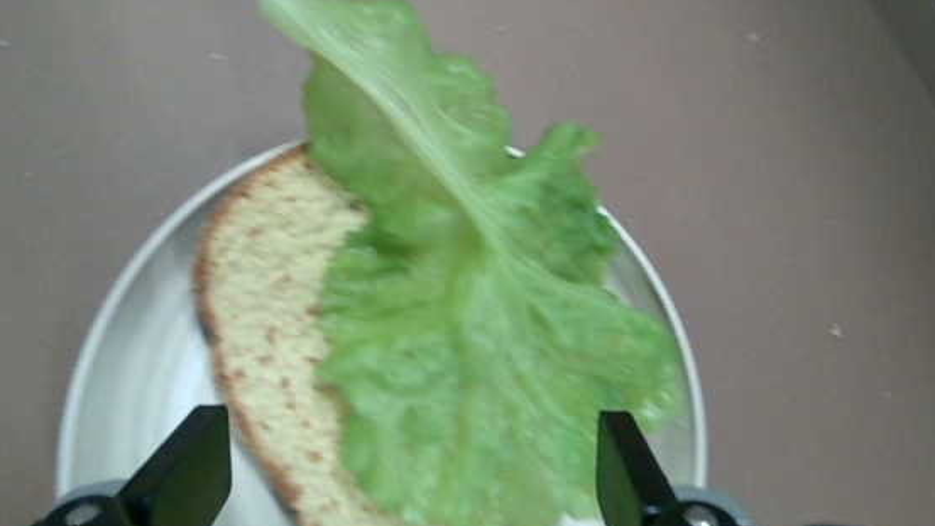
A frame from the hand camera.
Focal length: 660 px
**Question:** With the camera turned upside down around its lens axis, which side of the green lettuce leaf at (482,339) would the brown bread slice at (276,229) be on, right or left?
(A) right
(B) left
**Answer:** A

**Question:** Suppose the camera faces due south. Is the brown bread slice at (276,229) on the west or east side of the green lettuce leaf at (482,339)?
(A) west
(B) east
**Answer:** B

